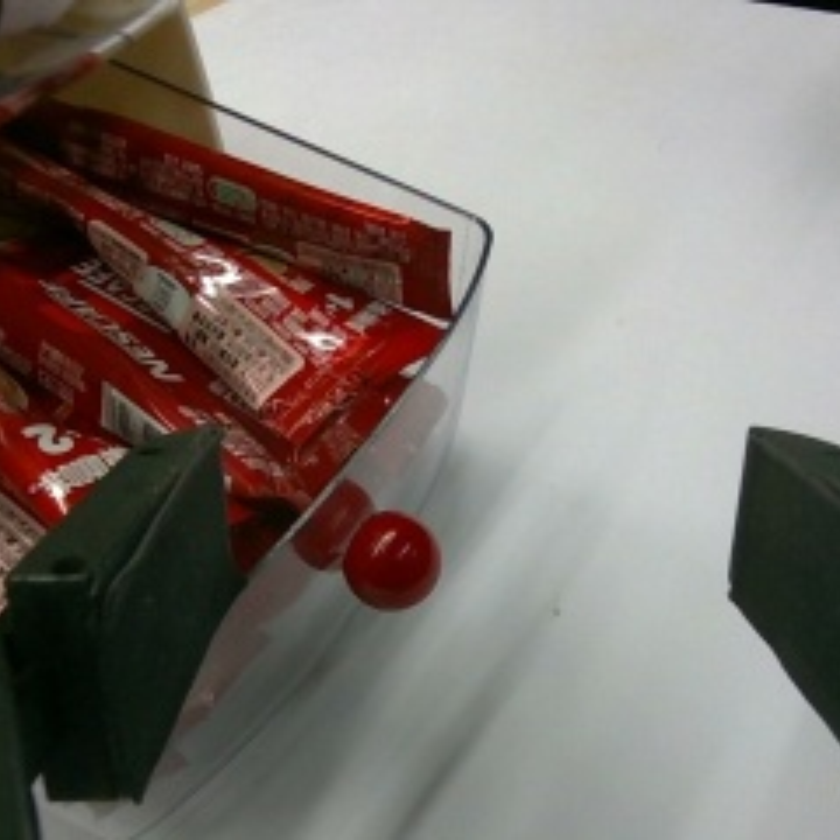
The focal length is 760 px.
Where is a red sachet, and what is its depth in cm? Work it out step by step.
Pixel: (376, 250)
Edges: (226, 233), (252, 164)
Span in the image = √((252 − 226)² + (233 − 164)²) = 74 px
Real span ≈ 1.6 cm
Distance from the camera = focal length × real span / span in the image = 760 × 1.6 / 74 = 16.4 cm
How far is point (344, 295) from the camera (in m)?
0.158
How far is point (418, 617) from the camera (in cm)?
17.1
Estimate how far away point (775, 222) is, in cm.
26.2
